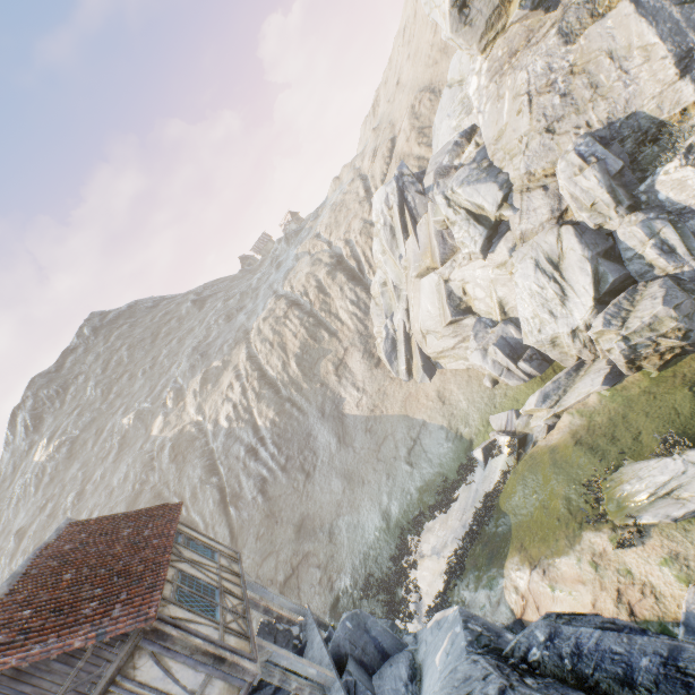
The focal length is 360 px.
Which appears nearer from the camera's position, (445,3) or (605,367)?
(605,367)

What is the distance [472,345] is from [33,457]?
96759mm

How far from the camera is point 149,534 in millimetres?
11980

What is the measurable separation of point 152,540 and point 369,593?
48.3 ft

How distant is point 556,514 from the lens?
1422 cm

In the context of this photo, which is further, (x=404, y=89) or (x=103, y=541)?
(x=404, y=89)

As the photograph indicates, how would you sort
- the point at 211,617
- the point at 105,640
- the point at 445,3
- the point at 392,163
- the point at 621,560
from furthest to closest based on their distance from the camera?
the point at 392,163 → the point at 445,3 → the point at 621,560 → the point at 211,617 → the point at 105,640

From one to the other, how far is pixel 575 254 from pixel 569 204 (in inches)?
99.4

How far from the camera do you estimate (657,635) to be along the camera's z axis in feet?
21.2

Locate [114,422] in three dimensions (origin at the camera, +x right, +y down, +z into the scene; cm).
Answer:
(-4334, 1398, 6824)

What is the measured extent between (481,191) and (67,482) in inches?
2976

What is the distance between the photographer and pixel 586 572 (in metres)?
11.8

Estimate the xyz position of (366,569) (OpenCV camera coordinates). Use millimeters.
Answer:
(1171, 13730, 22609)

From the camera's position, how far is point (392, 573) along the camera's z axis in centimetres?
2088

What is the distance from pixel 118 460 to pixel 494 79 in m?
65.6

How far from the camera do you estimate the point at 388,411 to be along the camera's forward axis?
2953cm

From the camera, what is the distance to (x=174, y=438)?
48468 mm

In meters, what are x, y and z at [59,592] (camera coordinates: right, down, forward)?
(-7.13, 6.06, 9.15)

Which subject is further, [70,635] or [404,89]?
[404,89]

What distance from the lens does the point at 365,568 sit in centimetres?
2272

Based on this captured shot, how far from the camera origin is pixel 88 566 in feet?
34.0

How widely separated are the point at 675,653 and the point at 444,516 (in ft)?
50.3

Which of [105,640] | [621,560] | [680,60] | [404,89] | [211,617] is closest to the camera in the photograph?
[105,640]
